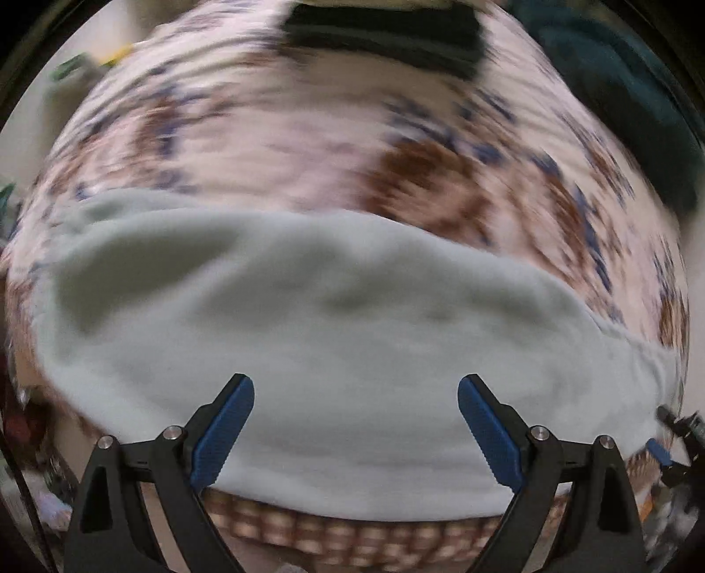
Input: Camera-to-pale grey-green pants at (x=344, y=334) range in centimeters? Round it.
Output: 19
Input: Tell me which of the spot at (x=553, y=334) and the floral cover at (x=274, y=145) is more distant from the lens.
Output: floral cover at (x=274, y=145)
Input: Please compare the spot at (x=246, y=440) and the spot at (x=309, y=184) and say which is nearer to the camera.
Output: spot at (x=246, y=440)
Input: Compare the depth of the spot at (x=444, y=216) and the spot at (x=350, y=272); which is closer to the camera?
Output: spot at (x=350, y=272)
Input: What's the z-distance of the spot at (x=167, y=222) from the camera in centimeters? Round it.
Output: 19
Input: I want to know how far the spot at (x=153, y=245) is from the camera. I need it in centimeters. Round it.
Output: 19
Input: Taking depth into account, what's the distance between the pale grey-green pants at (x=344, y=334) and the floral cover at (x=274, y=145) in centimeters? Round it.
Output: 22
